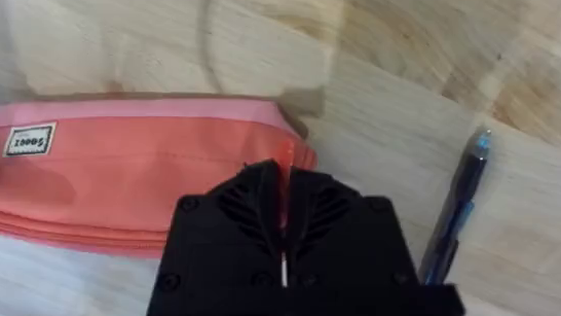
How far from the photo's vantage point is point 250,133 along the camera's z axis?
0.225 meters

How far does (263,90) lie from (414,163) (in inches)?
4.44

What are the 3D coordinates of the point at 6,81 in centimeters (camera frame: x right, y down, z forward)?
(-19.3, -5.4, 26.4)

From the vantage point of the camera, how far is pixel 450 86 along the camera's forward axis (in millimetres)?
225

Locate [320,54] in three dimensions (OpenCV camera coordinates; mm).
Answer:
(24, -63, 225)

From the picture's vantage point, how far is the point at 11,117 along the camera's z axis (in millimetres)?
246

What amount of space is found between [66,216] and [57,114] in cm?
7.7

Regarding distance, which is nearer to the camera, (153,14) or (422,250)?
(153,14)

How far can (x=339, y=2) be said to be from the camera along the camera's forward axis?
8.25 inches

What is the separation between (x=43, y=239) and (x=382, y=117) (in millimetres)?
208

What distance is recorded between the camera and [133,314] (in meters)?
0.381

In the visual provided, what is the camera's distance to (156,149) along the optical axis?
213mm

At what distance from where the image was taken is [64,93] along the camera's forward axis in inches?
10.33

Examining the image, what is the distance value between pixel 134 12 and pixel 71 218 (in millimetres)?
126

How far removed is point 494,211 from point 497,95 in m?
0.088

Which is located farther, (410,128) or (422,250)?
(422,250)

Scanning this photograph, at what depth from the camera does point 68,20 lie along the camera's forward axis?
236mm

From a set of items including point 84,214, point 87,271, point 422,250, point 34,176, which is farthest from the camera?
point 87,271

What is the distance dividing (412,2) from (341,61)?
5.0 cm

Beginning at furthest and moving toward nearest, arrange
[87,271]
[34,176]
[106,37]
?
[87,271], [106,37], [34,176]

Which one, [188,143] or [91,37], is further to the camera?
[91,37]

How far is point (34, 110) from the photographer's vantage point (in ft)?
0.802

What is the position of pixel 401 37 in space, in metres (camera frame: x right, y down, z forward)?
(0.070, -0.069, 0.215)
